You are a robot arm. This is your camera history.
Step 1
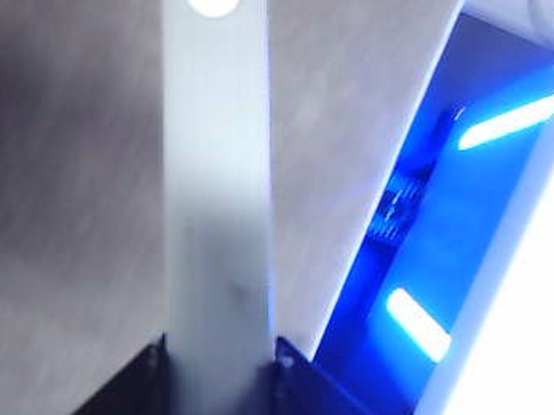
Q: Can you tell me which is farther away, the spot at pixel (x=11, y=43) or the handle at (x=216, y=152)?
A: the spot at pixel (x=11, y=43)
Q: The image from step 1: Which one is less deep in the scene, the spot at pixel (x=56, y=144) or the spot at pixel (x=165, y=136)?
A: the spot at pixel (x=165, y=136)
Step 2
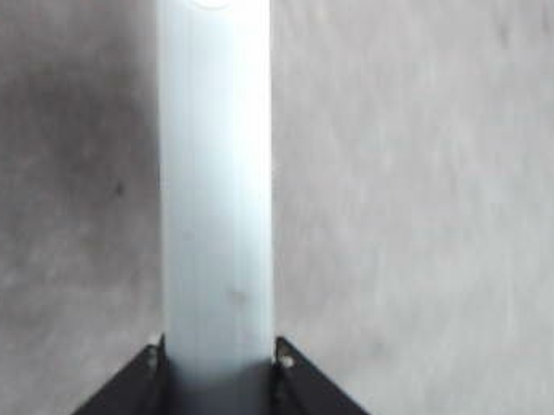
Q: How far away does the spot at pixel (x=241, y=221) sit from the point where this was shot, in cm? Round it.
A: approximately 11 centimeters
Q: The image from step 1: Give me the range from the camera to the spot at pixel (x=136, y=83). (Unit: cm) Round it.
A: approximately 24 centimeters
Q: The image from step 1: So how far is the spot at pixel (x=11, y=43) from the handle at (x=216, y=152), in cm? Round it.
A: approximately 15 centimeters
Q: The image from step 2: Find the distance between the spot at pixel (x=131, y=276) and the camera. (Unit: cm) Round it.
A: approximately 28 centimeters
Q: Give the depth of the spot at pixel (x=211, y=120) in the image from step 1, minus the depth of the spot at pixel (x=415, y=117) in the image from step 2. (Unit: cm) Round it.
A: -21 centimeters
